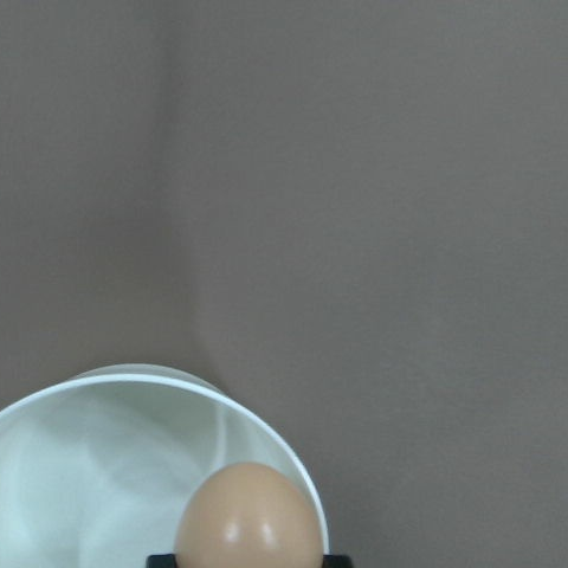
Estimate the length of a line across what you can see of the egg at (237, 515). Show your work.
Physical span ≈ 3.7 cm
Edge pixels: (182, 515), (316, 515)
Span in the image = 316 - 182 = 134 px
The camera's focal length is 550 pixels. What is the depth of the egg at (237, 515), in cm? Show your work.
Depth = focal length × physical span / span in the image = 550 × 3.7 / 134 = 15.2 cm
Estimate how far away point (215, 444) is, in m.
0.192
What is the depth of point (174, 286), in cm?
19.0
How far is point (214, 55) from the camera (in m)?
0.177
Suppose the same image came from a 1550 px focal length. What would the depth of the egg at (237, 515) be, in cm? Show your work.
Depth = focal length × physical span / span in the image = 1550 × 3.7 / 134 = 42.8 cm
